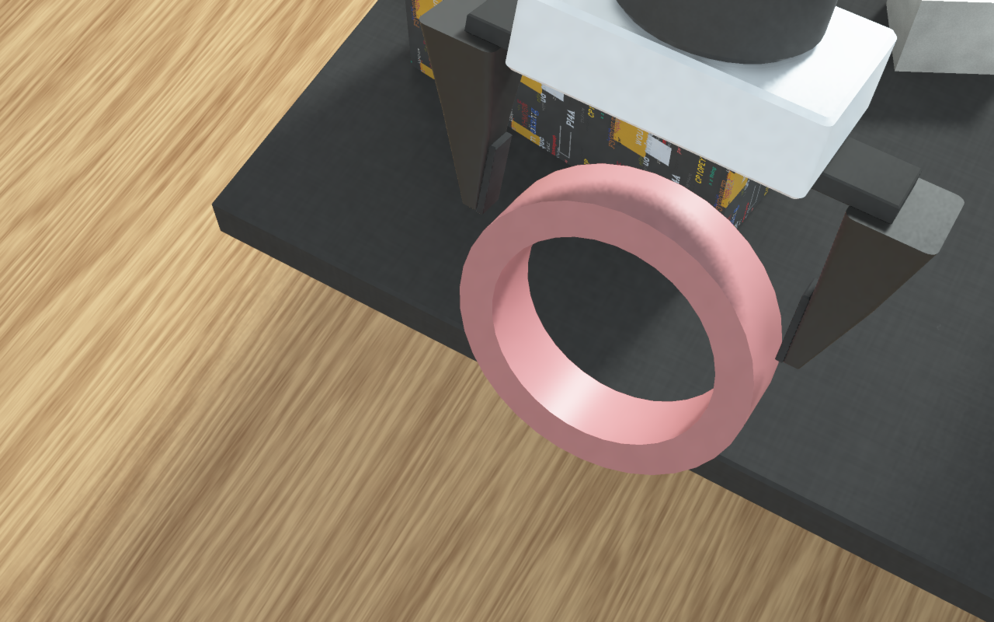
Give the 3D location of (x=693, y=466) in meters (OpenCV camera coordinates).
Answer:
(0.062, 0.049, 0.422)

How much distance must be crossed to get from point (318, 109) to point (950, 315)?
0.350 meters

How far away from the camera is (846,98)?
1.071 ft

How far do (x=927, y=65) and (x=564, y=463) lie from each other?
0.746 metres

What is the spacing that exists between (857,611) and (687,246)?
3.425ft

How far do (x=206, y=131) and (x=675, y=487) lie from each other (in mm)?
707

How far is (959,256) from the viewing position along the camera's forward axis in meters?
0.689

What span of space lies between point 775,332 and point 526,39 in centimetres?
12.1

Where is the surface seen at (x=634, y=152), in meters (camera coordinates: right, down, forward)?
(0.068, -0.079, 0.669)

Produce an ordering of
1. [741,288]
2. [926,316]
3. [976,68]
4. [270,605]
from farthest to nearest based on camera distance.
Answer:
[270,605] → [976,68] → [926,316] → [741,288]

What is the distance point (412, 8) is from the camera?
708 millimetres

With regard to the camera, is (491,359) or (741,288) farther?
(491,359)

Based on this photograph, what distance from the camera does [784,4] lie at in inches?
12.45

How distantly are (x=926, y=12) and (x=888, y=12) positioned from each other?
0.061 metres

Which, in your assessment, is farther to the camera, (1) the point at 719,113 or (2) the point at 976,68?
(2) the point at 976,68

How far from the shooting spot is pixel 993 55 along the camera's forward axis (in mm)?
734

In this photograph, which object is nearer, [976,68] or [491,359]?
[491,359]

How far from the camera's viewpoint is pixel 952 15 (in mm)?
709

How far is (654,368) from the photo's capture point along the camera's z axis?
0.658 meters

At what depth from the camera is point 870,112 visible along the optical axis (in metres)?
0.735

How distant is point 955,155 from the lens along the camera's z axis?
72.1cm

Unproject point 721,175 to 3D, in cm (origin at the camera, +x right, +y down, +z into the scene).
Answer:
(10.6, -6.4, 63.4)

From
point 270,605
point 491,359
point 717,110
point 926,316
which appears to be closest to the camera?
point 717,110
